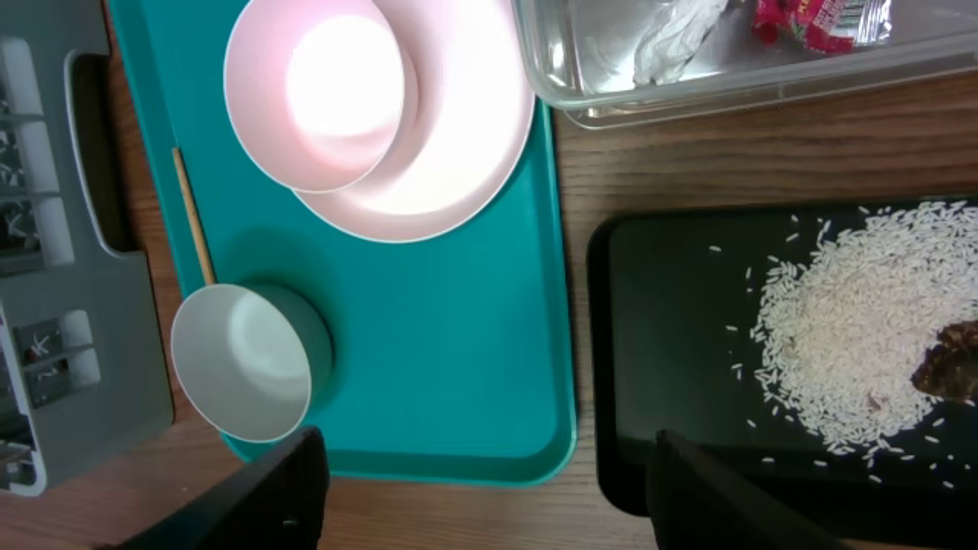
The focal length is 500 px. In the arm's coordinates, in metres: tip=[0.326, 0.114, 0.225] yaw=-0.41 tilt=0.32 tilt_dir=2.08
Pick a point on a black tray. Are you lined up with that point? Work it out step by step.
Black tray: at (667, 287)
Spot straight below the gripper: (580, 244)
Error right in the image ≈ 0.054 m
Error up in the image ≈ -0.023 m
Image right, in the arm's axes = (cos(yaw), sin(yaw)) = (cos(-0.41), sin(-0.41)) = (0.917, -0.399)
Image up, in the arm's axes = (-sin(yaw), cos(yaw)) = (0.399, 0.917)
Move = error right * image right + error up * image up = 0.054 * (0.917, -0.399) + (-0.023) * (0.399, 0.917) = (0.040, -0.043) m
Goal = tip + move = (0.326, 0.114) + (0.040, -0.043) = (0.366, 0.071) m
Distance to move = sqrt(0.040^2 + (-0.043)^2) = 0.059 m
Lined up (within 0.02 m)? 0.059 >= 0.02, so no
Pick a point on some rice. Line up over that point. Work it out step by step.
Rice: at (858, 310)
Spot straight below the gripper: (580, 244)
Error right in the image ≈ 0.153 m
Error up in the image ≈ -0.026 m
Image right, in the arm's axes = (cos(yaw), sin(yaw)) = (cos(-0.41), sin(-0.41)) = (0.917, -0.399)
Image up, in the arm's axes = (-sin(yaw), cos(yaw)) = (0.399, 0.917)
Move = error right * image right + error up * image up = 0.153 * (0.917, -0.399) + (-0.026) * (0.399, 0.917) = (0.130, -0.085) m
Goal = tip + move = (0.326, 0.114) + (0.130, -0.085) = (0.456, 0.029) m
Distance to move = sqrt(0.130^2 + (-0.085)^2) = 0.155 m
Already lined up (within 0.02 m)? 0.155 >= 0.02, so no
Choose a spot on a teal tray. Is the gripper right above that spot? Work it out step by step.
Teal tray: at (443, 307)
Spot straight below the gripper: (580, 244)
Error right in the image ≈ -0.092 m
Error up in the image ≈ -0.050 m
Image right, in the arm's axes = (cos(yaw), sin(yaw)) = (cos(-0.41), sin(-0.41)) = (0.917, -0.399)
Image up, in the arm's axes = (-sin(yaw), cos(yaw)) = (0.399, 0.917)
Move = error right * image right + error up * image up = -0.092 * (0.917, -0.399) + (-0.050) * (0.399, 0.917) = (-0.104, -0.009) m
Goal = tip + move = (0.326, 0.114) + (-0.104, -0.009) = (0.222, 0.105) m
Distance to move = sqrt((-0.104)^2 + (-0.009)^2) = 0.104 m
Lined up (within 0.02 m)? 0.104 >= 0.02, so no
